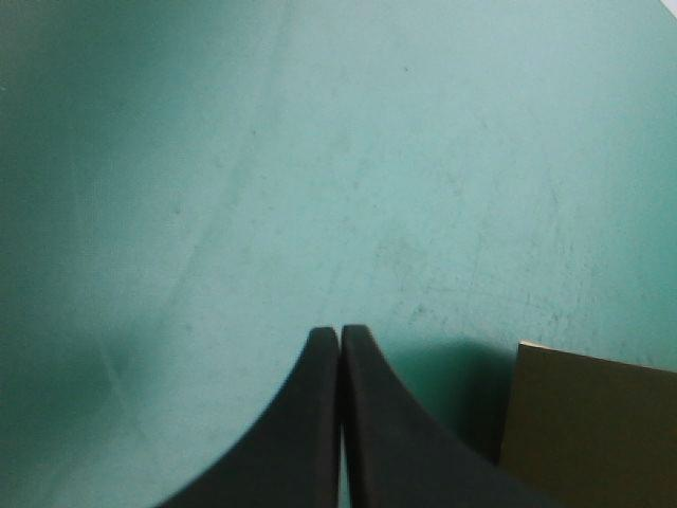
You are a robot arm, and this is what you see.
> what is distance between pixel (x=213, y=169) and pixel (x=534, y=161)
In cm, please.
It's about 24.5 cm.
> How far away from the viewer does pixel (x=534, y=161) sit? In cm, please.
38.6 cm, roughly.
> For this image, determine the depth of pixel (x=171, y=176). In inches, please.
Roughly 9.6 in.
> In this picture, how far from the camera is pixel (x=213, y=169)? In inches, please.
That's 10.0 in.
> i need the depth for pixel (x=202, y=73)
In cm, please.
Roughly 26.0 cm.
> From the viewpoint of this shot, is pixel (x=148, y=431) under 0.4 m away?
yep
